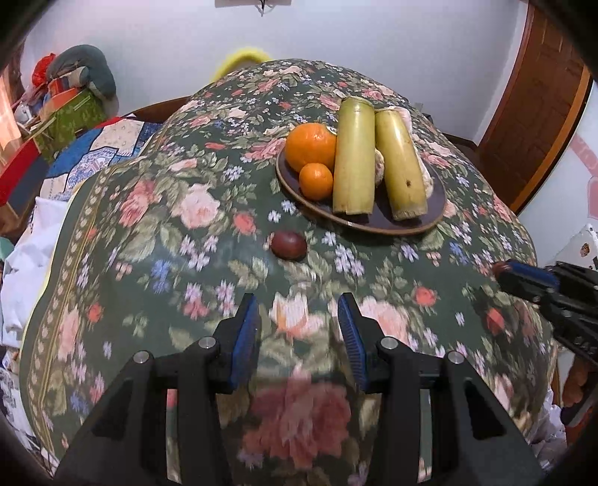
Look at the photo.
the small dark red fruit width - 2.9 cm
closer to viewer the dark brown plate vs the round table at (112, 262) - the round table
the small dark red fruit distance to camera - 16.9 cm
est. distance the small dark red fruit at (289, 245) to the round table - 15.0 cm
